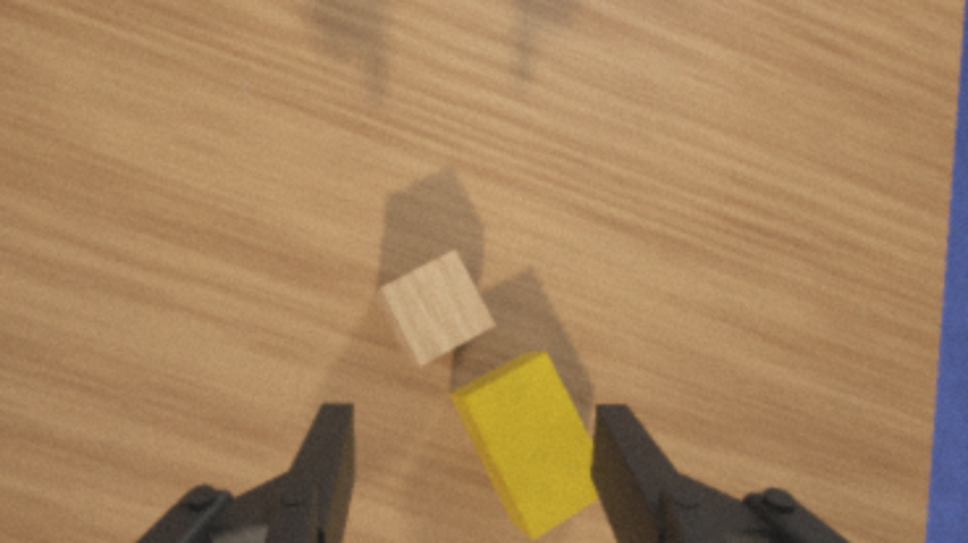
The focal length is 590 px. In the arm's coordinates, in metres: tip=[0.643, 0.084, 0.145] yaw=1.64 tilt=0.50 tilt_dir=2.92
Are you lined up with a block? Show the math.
Block: at (528, 442)
Where the gripper would land: (413, 411)
Gap right in the picture ≈ 0.037 m
Gap up in the picture ≈ -0.010 m
Picture right, in the arm's axes = (cos(yaw), sin(yaw)) = (cos(1.64), sin(1.64)) = (-0.069, 0.998)
Picture up, in the arm's axes = (-sin(yaw), cos(yaw)) = (-0.998, -0.069)
Move = gap right · picture right + gap up · picture up = 0.037 · (-0.069, 0.998) + (-0.010) · (-0.998, -0.069) = (0.007, 0.038) m
New position = tip + move = (0.643, 0.084) + (0.007, 0.038) = (0.650, 0.122) m
Distance to move = √(0.007² + 0.038²) = 0.039 m
Lined up (within 0.02 m)? 0.039 ≥ 0.02, so no
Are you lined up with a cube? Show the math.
Cube: at (434, 310)
Where the gripper would land: (413, 411)
Gap right in the picture ≈ 0.003 m
Gap up in the picture ≈ 0.035 m
Picture right, in the arm's axes = (cos(yaw), sin(yaw)) = (cos(1.64), sin(1.64)) = (-0.069, 0.998)
Picture up, in the arm's axes = (-sin(yaw), cos(yaw)) = (-0.998, -0.069)
Move = gap right · picture right + gap up · picture up = 0.003 · (-0.069, 0.998) + 0.035 · (-0.998, -0.069) = (-0.035, 0.001) m
New position = tip + move = (0.643, 0.084) + (-0.035, 0.001) = (0.608, 0.085) m
Distance to move = √((-0.035)² + 0.001²) = 0.035 m
Lined up (within 0.02 m)? 0.035 ≥ 0.02, so no
